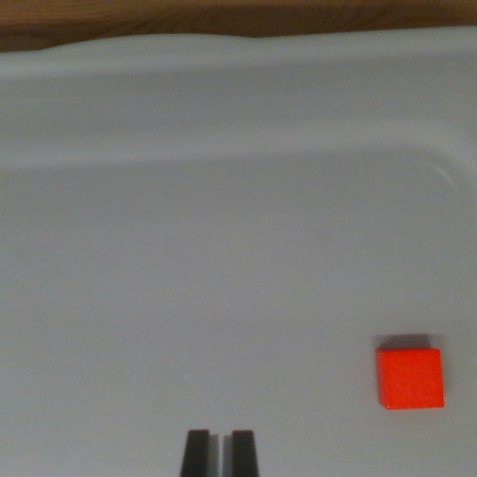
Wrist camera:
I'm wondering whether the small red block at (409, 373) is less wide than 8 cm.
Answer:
Yes
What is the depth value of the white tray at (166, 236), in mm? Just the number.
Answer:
493
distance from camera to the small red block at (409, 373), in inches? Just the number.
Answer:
18.3
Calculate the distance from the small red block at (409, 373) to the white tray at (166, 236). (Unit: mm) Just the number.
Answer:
217
